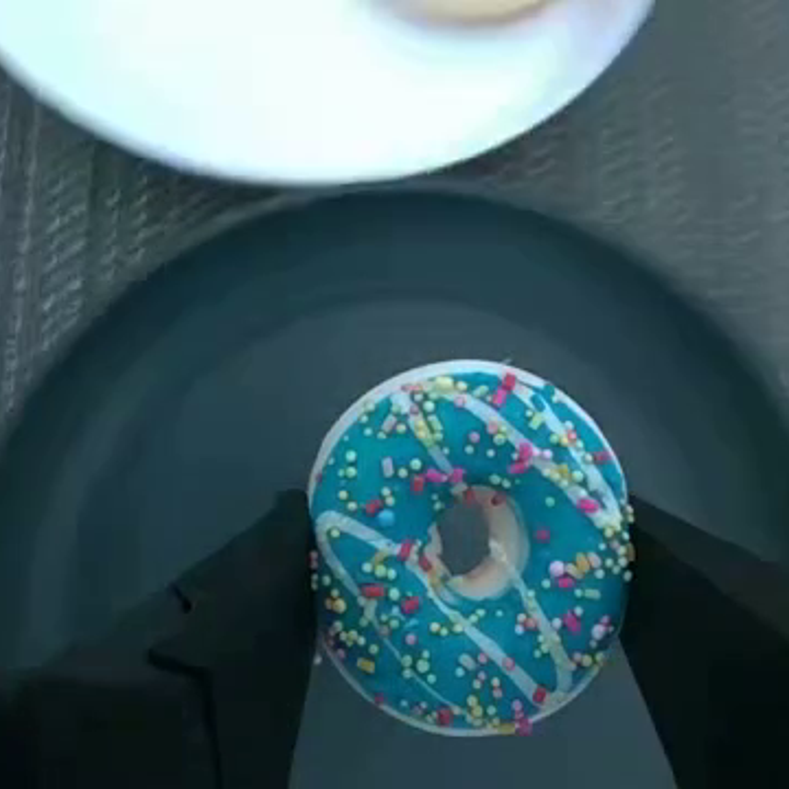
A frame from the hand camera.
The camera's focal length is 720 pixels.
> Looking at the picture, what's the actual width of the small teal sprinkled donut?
about 1.6 inches
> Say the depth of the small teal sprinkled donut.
about 3.7 inches
